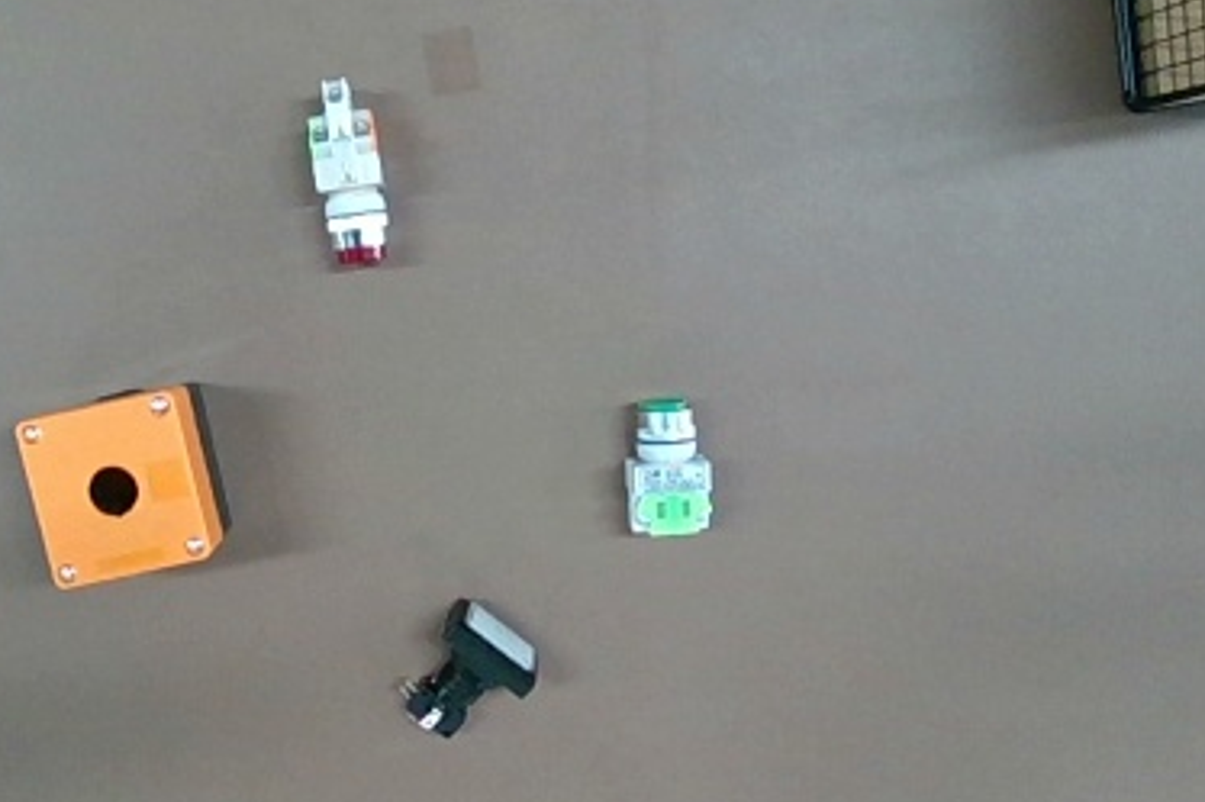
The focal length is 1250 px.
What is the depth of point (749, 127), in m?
0.60
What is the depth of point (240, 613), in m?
0.62
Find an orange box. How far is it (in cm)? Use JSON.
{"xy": [124, 475], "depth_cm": 55.4}
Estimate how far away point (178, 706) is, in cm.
62.4
